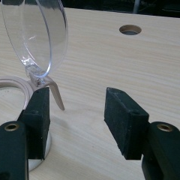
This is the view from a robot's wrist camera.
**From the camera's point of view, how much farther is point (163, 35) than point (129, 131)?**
About 12.1 in.

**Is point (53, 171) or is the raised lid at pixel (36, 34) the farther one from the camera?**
Point (53, 171).

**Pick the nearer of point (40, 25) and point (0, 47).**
Point (40, 25).

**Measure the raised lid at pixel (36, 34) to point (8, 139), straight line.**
About 4.6 in.

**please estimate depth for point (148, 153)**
About 2.9 in.

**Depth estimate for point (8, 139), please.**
About 2.2 in.

